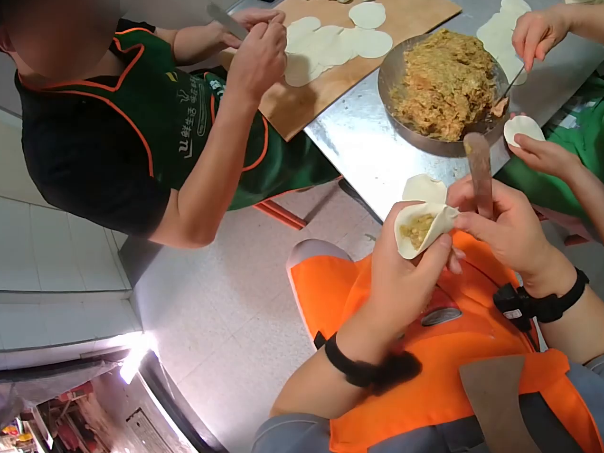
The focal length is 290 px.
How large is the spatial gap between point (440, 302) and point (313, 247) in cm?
35.8

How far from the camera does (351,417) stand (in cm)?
24.4

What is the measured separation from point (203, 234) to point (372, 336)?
0.300m

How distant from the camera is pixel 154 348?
1.328 meters

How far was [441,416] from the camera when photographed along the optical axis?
0.194 meters

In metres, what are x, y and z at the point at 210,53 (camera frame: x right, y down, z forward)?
(-0.208, -0.343, 0.503)

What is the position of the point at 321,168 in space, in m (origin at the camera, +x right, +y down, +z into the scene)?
(0.049, -0.154, 0.773)

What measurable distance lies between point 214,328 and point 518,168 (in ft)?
4.232

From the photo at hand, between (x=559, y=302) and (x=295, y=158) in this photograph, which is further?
(x=295, y=158)

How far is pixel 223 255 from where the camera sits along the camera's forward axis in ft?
4.134

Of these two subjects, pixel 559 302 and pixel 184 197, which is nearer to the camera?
pixel 559 302

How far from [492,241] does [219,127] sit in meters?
0.387

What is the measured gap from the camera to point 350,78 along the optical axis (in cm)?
49.0

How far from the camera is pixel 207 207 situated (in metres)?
0.427

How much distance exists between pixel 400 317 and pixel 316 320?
0.333m

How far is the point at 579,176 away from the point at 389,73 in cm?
35.3

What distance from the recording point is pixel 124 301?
1.399m

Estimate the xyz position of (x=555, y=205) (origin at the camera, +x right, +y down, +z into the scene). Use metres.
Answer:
(0.508, -0.040, 0.425)

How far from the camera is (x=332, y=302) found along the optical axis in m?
0.584

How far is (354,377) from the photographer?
11.37 inches
